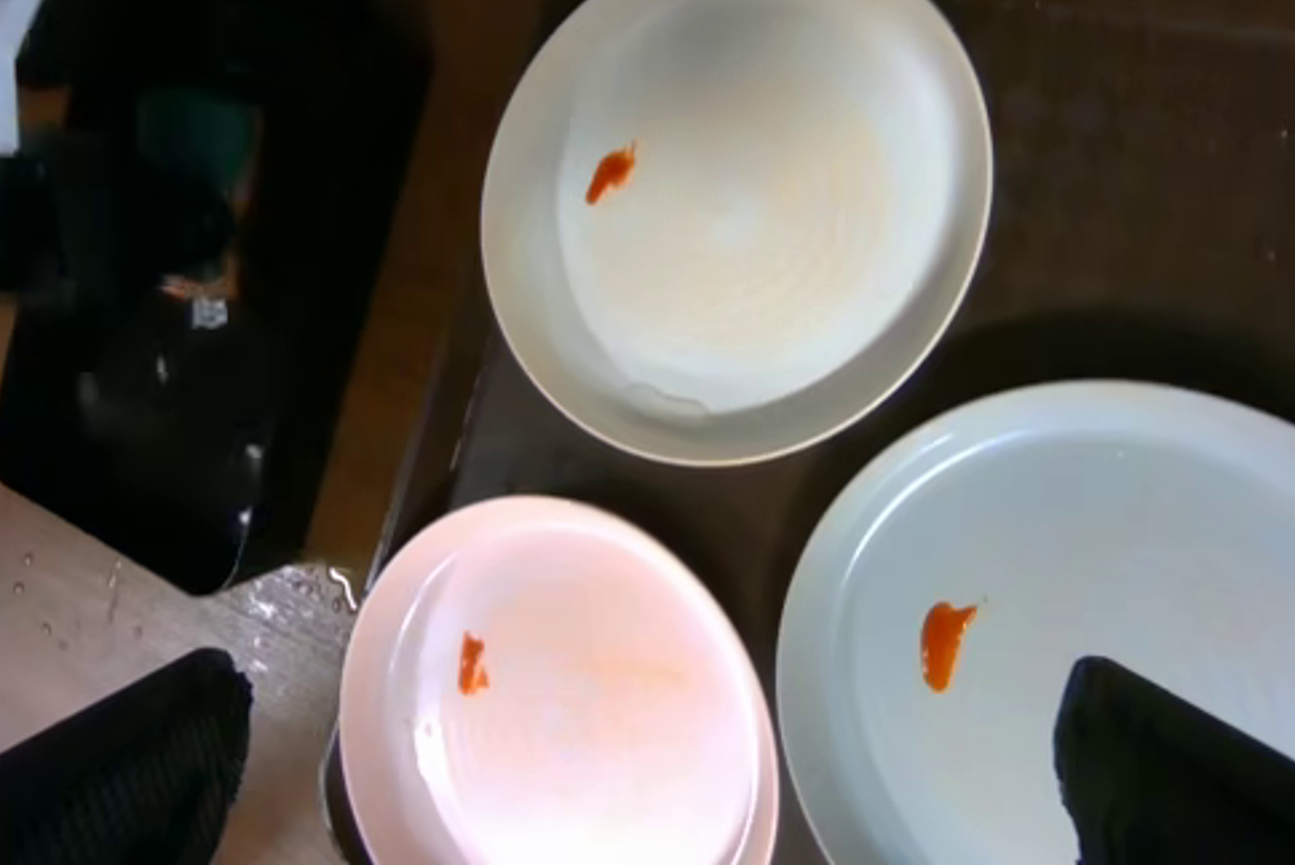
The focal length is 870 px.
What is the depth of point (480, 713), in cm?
35.4
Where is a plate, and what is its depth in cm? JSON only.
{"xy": [737, 186], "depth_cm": 32.9}
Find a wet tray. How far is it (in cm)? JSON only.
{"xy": [1240, 111], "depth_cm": 26.8}
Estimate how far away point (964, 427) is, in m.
0.28
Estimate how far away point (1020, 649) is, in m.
0.28
